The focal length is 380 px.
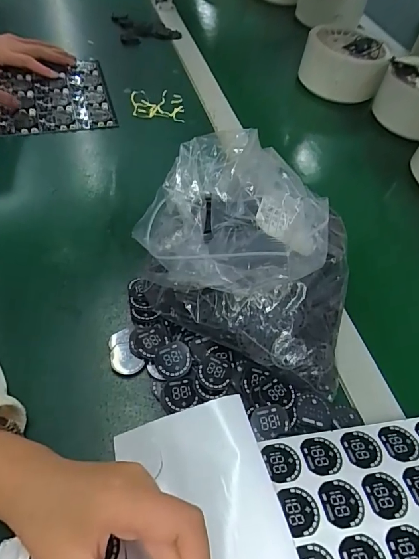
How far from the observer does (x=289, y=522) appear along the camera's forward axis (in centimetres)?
24.9

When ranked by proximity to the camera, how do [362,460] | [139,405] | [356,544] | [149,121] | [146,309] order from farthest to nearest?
[149,121]
[146,309]
[139,405]
[362,460]
[356,544]

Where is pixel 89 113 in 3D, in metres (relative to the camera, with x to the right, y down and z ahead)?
(-0.173, -0.238, 0.546)

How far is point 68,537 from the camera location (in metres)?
0.197

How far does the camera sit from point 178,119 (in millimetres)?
562

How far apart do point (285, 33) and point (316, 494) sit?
1.033 m

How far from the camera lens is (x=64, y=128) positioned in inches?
20.31

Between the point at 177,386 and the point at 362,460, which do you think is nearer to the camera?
the point at 362,460

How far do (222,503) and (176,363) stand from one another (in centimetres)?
11.8

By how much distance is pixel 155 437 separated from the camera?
10.79 inches

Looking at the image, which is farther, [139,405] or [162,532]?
[139,405]

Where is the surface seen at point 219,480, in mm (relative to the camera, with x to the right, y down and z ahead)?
(7, 133, 252)

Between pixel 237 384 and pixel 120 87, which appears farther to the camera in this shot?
pixel 120 87

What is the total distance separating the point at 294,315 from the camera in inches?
12.80

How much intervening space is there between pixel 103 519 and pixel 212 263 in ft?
0.598

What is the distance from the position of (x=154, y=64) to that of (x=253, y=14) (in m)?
0.463

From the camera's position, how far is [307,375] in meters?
0.330

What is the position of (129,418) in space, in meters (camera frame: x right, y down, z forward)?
(-0.066, 0.115, 0.314)

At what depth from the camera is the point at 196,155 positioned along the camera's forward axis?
40.2cm

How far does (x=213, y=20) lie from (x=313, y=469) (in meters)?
1.051

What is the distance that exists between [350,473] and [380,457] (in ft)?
0.096

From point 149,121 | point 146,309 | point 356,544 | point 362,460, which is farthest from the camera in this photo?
point 149,121

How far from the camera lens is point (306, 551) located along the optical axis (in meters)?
0.238
